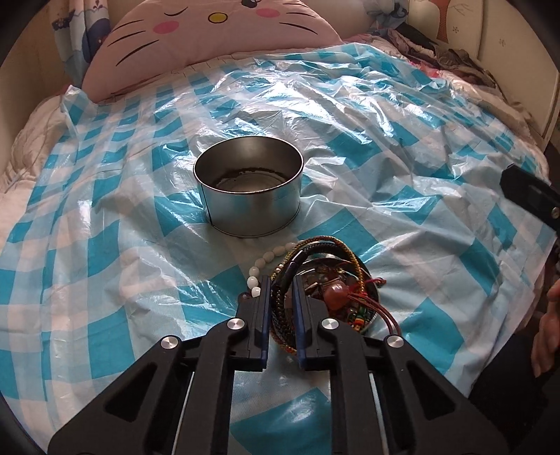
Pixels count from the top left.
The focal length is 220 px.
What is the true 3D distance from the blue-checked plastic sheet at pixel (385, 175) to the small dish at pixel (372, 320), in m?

0.176

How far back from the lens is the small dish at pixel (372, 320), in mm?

118

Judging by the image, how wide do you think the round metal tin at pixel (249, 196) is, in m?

0.082

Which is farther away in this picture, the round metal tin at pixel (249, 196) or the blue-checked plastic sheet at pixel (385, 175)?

blue-checked plastic sheet

